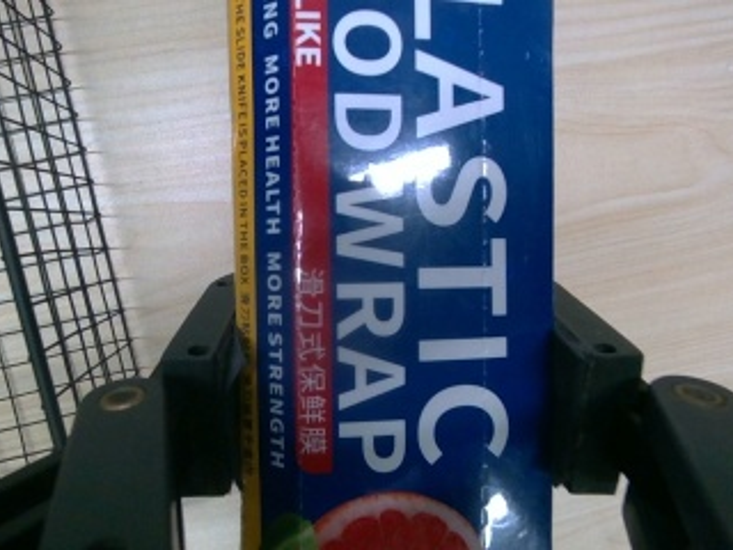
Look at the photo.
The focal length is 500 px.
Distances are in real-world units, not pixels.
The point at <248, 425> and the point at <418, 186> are 4 cm apart.
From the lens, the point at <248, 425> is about 7 cm away.
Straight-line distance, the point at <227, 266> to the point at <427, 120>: 15 cm.
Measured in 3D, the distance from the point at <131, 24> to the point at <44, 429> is 17 cm.
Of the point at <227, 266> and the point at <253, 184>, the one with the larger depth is the point at <227, 266>.
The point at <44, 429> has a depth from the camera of 20 cm.
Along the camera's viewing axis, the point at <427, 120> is 8 cm out.
